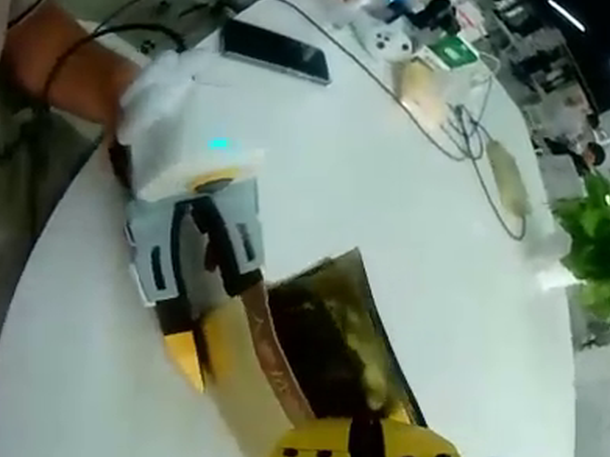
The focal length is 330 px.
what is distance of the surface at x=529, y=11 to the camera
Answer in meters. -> roughly 3.96 m
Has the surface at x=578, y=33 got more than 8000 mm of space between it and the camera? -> nope
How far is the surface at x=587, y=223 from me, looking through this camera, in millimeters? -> roughly 491 mm
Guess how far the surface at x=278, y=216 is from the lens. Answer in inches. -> roughly 13 in
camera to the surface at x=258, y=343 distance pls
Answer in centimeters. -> roughly 12 cm
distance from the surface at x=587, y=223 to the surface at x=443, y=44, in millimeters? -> roughly 475 mm
